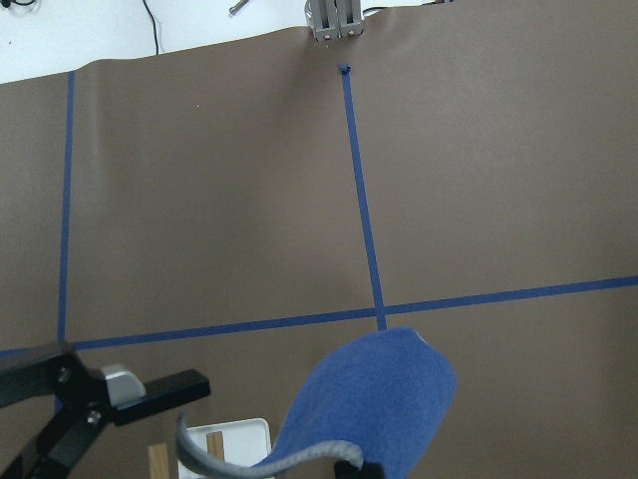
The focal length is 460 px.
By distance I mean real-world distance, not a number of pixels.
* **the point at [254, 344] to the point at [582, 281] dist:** 15.0 inches
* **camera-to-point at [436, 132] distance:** 23.0 inches
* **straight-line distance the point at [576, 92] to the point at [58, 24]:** 34.3 inches
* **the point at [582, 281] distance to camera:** 20.3 inches
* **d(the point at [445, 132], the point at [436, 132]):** 0.4 inches
